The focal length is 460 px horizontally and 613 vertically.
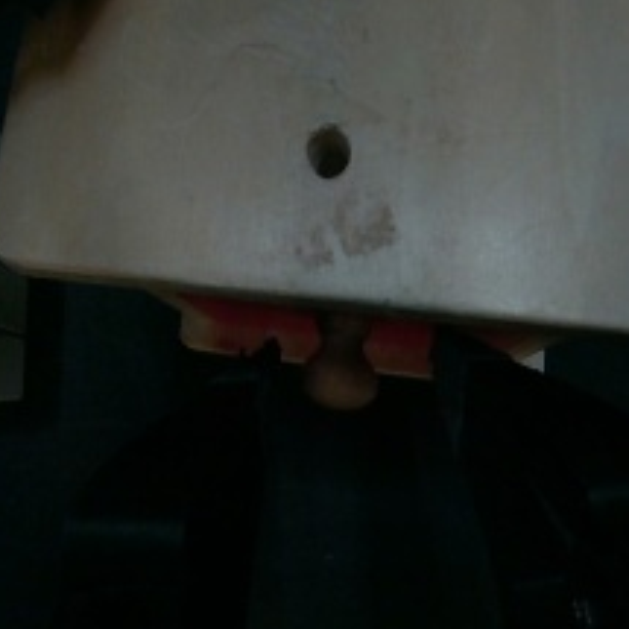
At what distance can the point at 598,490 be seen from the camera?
6.9 centimetres

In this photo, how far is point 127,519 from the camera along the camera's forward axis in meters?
0.073

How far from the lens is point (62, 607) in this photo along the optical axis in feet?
0.238

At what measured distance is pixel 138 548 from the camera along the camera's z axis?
0.237 feet

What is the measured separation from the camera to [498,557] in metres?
0.104

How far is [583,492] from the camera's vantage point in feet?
0.228

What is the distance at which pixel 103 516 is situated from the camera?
74 mm

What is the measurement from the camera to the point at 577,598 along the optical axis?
2.89 inches
